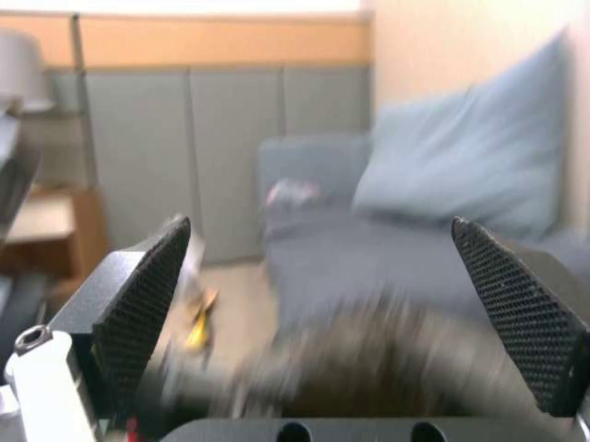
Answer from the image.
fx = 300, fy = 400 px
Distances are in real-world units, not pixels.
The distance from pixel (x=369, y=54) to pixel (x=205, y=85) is 1.0 m.
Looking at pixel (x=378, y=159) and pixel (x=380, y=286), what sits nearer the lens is pixel (x=380, y=286).
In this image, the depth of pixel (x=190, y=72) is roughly 1.7 m.
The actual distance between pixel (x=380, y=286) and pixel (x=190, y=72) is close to 1.5 m.
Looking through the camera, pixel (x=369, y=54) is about 1.8 m away.
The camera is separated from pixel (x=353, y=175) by 1.7 m.
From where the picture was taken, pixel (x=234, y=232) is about 1.8 m away.
